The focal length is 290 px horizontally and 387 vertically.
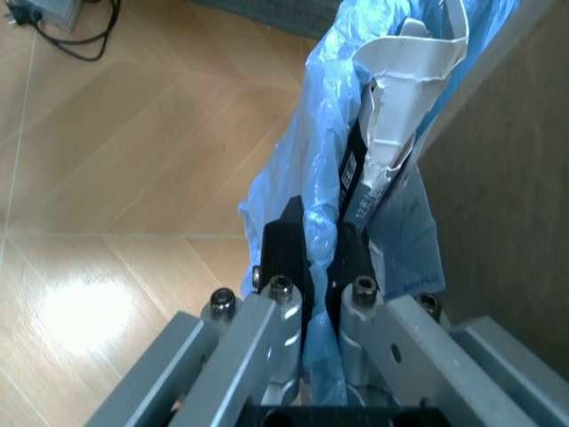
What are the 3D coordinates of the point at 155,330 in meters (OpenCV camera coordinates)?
(-0.321, 0.216, 0.722)

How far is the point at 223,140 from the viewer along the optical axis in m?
0.892

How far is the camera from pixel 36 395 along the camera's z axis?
2.056 feet

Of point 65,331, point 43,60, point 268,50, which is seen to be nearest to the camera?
point 65,331

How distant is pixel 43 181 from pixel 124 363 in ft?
1.306

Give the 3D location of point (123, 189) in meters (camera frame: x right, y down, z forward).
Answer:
(-0.430, -0.052, 0.772)

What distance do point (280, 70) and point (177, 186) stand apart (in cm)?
47.2

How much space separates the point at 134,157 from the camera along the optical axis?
0.799m

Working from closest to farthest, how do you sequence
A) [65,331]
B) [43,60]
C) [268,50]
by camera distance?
[65,331] → [43,60] → [268,50]

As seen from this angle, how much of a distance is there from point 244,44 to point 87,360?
2.721 feet

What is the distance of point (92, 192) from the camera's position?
747 mm

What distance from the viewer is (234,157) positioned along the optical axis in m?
0.892

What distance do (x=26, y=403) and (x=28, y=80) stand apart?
598mm

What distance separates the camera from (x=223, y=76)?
93.7 cm

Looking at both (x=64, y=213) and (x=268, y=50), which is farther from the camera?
(x=268, y=50)

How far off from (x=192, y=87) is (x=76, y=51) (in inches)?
12.50

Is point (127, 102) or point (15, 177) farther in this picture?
point (127, 102)

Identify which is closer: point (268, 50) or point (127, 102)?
point (127, 102)

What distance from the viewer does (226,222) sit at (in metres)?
0.843

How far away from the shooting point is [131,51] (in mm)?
857

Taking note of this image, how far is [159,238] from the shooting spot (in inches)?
30.55

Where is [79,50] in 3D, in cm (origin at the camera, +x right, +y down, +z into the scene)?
(-57.7, -35.2, 81.1)

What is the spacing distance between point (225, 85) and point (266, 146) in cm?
19.9
